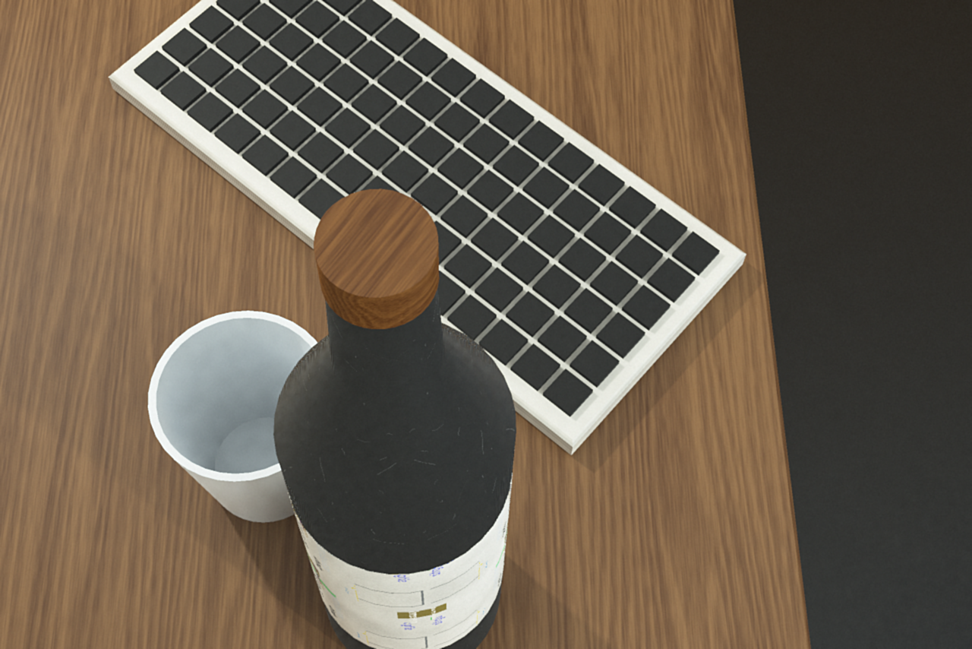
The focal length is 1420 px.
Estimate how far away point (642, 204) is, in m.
0.679
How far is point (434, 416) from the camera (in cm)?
40.1
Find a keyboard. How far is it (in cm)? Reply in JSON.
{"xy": [474, 156], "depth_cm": 69.2}
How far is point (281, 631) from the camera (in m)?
0.602
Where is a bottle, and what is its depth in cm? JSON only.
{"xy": [396, 440], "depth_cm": 40.0}
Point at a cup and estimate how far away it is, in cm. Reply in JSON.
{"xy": [228, 407], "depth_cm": 62.4}
